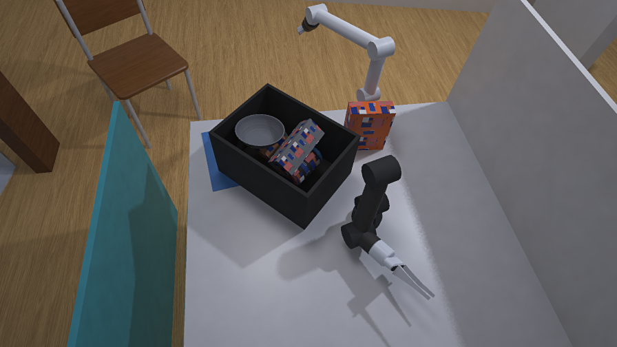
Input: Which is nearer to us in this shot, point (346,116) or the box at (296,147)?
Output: the box at (296,147)
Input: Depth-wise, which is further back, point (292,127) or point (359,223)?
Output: point (292,127)
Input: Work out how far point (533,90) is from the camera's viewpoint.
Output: 1.12 m
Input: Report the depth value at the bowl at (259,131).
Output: 1.28 m
